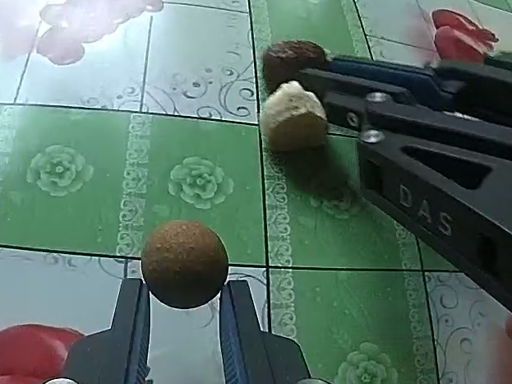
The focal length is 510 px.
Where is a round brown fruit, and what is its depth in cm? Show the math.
Position in the image: (185, 261)
Endpoints: (141, 264), (228, 264)
Span in pixels = 228 - 141 = 87 px
Physical span ≈ 2.1 cm
Distance from the camera = focal length * physical span / span in pixels = 510 * 2.1 / 87 = 12.3 cm
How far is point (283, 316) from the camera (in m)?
0.158
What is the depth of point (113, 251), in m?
0.163
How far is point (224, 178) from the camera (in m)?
0.183
